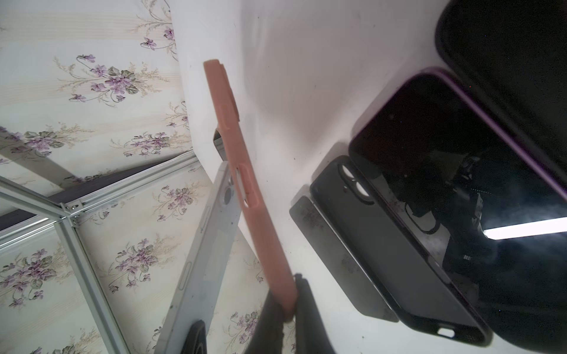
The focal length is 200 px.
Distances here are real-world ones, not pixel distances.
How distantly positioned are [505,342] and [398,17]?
0.631 ft

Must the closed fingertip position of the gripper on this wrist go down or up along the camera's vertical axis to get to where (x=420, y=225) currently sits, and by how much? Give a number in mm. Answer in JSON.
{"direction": "up", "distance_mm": 20}

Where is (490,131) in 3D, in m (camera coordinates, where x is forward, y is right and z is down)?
(0.085, 0.088, -0.018)

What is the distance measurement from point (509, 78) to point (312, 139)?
0.13 m

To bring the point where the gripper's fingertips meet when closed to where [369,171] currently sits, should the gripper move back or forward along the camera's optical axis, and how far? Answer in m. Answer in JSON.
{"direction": "forward", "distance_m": 0.047}

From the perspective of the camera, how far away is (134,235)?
2.017 feet

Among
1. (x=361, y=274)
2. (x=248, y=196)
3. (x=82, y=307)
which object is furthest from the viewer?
(x=82, y=307)

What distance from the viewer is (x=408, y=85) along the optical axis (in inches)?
3.92

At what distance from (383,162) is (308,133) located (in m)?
0.08

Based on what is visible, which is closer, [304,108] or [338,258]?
[304,108]

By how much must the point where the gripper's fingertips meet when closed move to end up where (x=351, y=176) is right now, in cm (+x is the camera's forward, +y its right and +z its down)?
(6.7, 5.4, -5.0)

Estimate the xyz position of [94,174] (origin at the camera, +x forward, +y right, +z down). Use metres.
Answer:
(0.611, -0.587, -0.005)

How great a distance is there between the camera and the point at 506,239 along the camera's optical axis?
0.10 meters

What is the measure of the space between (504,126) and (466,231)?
0.06 m

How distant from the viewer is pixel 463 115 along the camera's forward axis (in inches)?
3.54

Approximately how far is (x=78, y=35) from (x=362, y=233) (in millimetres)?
504

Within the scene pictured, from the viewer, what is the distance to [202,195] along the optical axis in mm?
720

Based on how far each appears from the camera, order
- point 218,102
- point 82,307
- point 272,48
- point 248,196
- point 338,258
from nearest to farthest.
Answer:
point 248,196 → point 218,102 → point 272,48 → point 338,258 → point 82,307

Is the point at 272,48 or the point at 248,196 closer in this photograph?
the point at 248,196

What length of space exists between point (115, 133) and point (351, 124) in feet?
2.05

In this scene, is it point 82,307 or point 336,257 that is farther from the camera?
point 82,307

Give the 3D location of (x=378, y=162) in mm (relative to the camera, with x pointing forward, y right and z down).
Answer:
(133, 62, -9)

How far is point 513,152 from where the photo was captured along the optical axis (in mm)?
83

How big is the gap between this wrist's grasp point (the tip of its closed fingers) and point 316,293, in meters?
0.30

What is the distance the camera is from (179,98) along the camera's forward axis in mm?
512

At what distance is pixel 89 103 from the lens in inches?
16.70

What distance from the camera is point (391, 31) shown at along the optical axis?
0.10 meters
